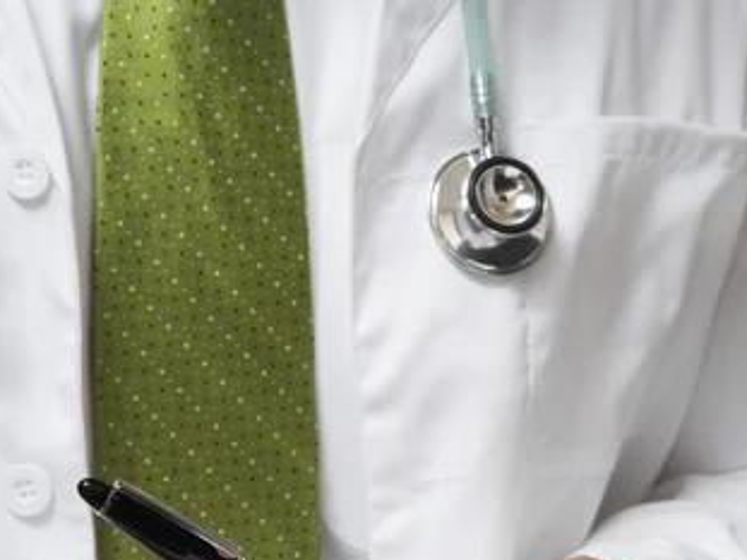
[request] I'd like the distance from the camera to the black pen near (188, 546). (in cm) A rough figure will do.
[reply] 86 cm
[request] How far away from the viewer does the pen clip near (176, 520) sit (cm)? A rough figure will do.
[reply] 85 cm
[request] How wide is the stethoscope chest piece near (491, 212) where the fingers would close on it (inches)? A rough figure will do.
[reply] 2 in
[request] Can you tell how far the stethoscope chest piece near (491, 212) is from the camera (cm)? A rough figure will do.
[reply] 99 cm
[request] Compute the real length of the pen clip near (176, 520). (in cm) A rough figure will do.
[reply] 5 cm
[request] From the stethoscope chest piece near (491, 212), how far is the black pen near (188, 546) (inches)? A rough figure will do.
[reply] 8 in
